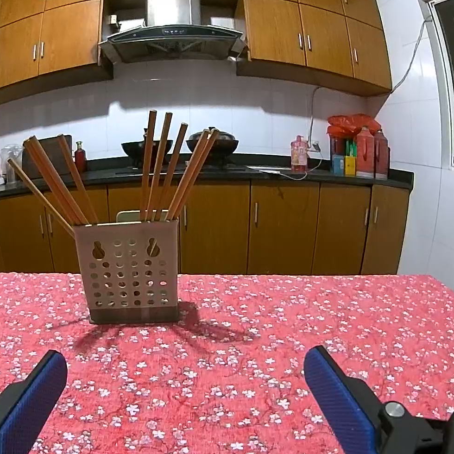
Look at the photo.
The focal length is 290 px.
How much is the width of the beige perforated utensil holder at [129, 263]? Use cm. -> 12.8 cm
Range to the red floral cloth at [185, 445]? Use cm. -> 21.2 cm
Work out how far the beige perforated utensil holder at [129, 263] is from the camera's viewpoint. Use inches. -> 14.3 in
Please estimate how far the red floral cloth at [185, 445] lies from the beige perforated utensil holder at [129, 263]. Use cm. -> 23.0 cm
